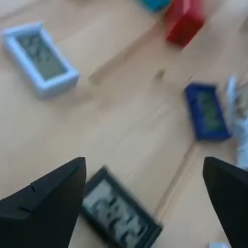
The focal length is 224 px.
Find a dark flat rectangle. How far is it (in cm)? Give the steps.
Pixel: (118, 213)
Endpoints: (97, 234), (134, 199)
Size in pixels = √((134 - 97)² + (234 - 199)²) = 51 px
Real size ≈ 3.4 cm
Depth = focal length × real size / size in pixels = 224 × 3.4 / 51 = 14.9 cm
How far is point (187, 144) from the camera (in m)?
0.215
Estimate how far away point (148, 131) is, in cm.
20.6
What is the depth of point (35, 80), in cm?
17.3
